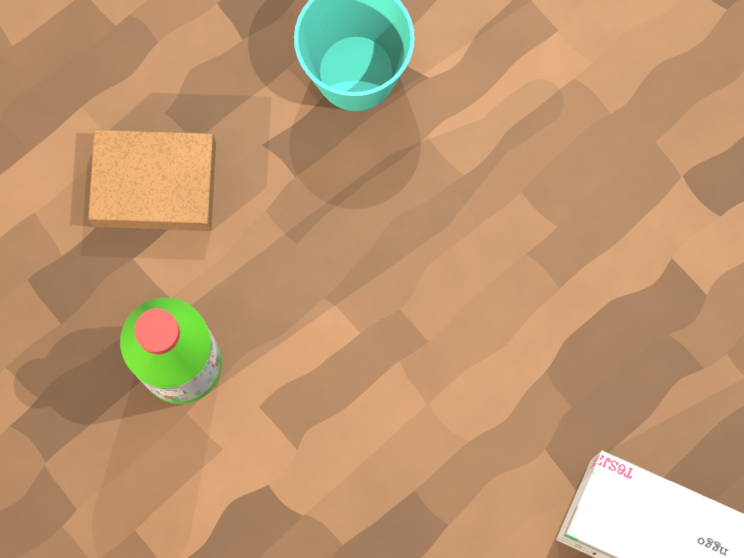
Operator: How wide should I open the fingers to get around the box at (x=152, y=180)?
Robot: 0.09 m
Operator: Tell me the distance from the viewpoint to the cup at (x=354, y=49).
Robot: 1.50 m
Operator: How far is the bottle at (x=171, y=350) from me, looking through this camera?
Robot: 1.32 m
